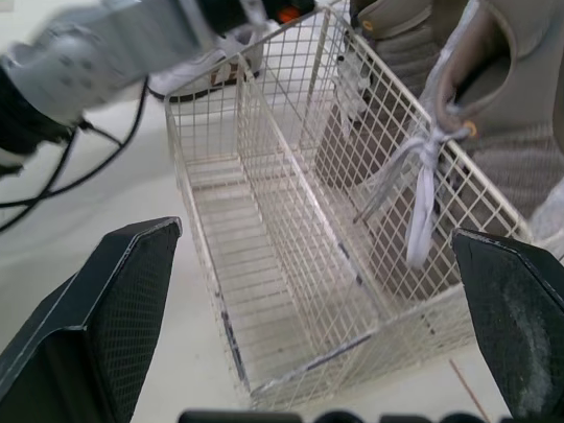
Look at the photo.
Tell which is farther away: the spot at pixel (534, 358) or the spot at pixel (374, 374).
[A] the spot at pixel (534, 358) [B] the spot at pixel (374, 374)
[B] the spot at pixel (374, 374)
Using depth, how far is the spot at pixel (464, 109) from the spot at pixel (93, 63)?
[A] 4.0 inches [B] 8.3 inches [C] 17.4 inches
[B] 8.3 inches
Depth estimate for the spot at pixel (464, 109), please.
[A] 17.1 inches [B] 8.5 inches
[B] 8.5 inches
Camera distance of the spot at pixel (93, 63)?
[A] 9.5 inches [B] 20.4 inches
[A] 9.5 inches
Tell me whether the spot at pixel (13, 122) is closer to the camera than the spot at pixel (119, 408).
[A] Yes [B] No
[B] No
